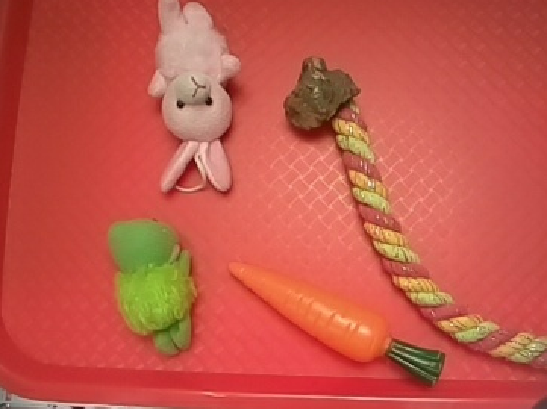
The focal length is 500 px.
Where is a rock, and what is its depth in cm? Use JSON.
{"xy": [320, 94], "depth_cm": 28.4}
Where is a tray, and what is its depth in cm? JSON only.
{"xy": [534, 76], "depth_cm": 31.5}
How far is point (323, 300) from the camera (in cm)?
28.8
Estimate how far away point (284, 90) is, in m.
0.320
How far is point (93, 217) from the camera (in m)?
0.321
